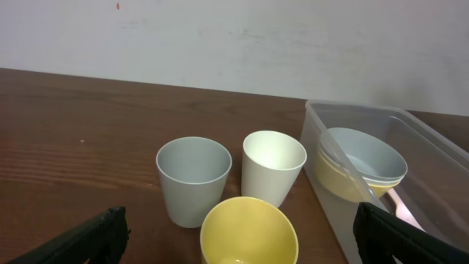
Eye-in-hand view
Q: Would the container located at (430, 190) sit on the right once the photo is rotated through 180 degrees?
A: No
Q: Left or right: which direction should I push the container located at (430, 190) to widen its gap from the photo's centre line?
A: Right
